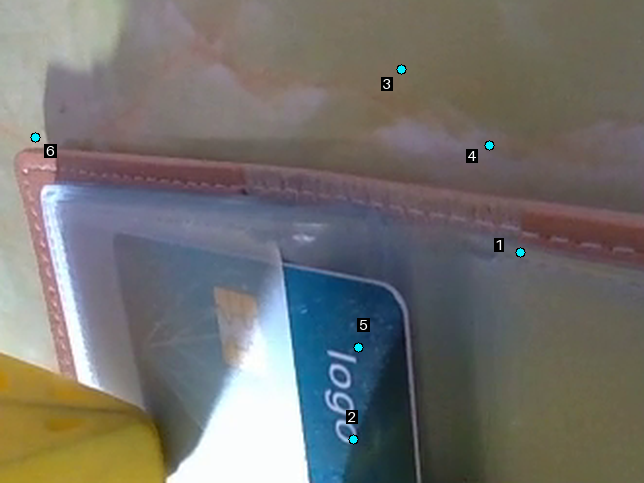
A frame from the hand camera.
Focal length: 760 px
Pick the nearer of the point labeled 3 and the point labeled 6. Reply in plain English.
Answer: Of the point labeled 3 and the point labeled 6, the shallower in depth is the point labeled 3.
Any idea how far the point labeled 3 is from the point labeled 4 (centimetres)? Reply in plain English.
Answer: The distance separating the point labeled 3 and the point labeled 4 is roughly 1.3 cm.
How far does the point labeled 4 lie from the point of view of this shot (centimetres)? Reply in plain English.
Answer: Looking through the camera, the point labeled 4 is about 7.8 cm away.
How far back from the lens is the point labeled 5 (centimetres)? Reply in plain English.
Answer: The point labeled 5 lies at roughly 9.2 cm from the camera.
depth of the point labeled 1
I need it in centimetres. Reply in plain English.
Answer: The camera sees the point labeled 1 at a depth of 7.9 cm.
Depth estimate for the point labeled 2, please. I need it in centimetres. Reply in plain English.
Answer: Relative to the camera, the point labeled 2 sits at a depth of 9.7 cm.
